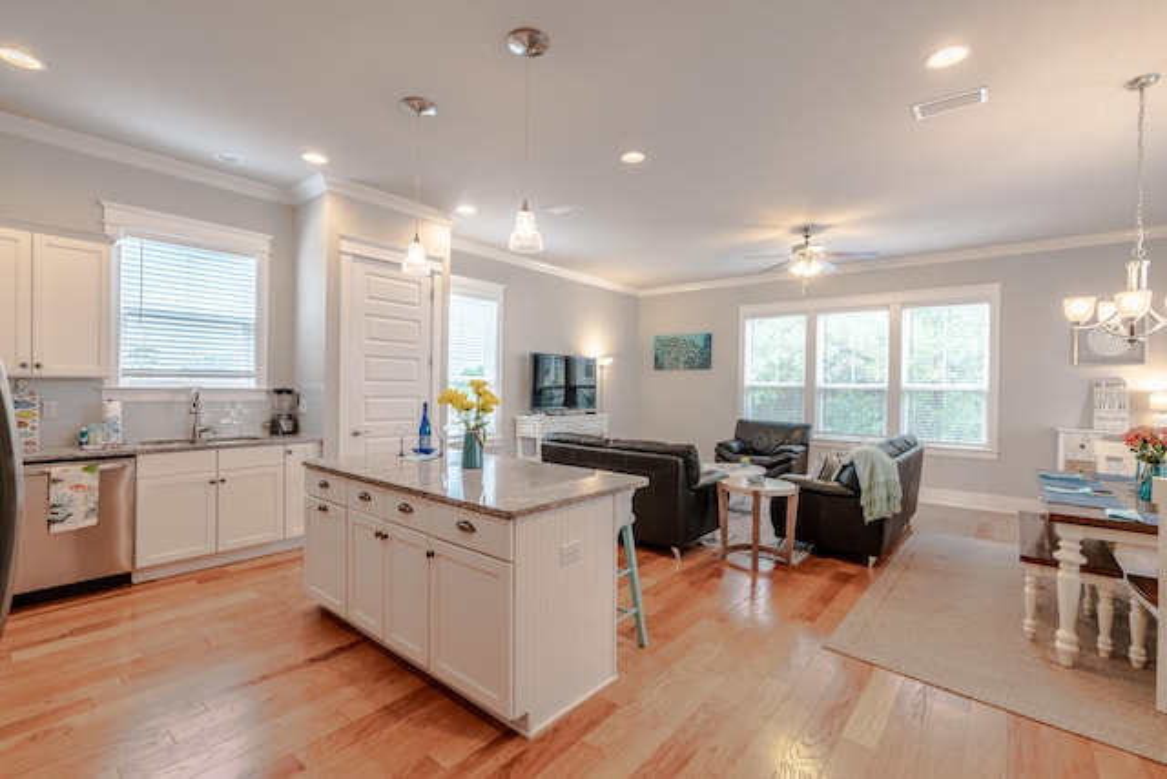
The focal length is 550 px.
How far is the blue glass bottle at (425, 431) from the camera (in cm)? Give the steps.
Endpoints: (423, 402), (427, 454)
Actual span ~ 31.5 cm
Apparent span = sqrt((427 - 423)**2 + (454 - 402)**2) = 52 px
Distance from the camera = focal length * actual span / apparent span = 550 * 31.5 / 52 = 333.2 cm
